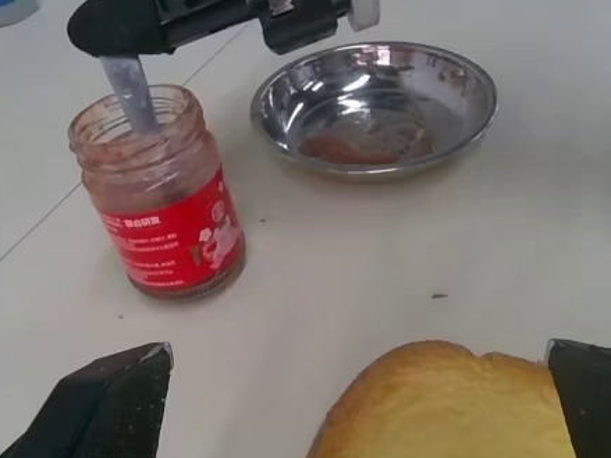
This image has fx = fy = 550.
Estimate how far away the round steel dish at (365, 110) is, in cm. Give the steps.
True size: about 13.7 cm
Edges: (251, 117), (495, 104)
Size in the image = sqrt((495 - 251)^2 + (117 - 104)^2) = 244 px
Distance = focal length * true size / size in the image = 550 * 13.7 / 244 = 30.9 cm
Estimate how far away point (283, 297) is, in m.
0.249
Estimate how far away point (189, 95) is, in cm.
21.5
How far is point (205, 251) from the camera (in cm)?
23.2
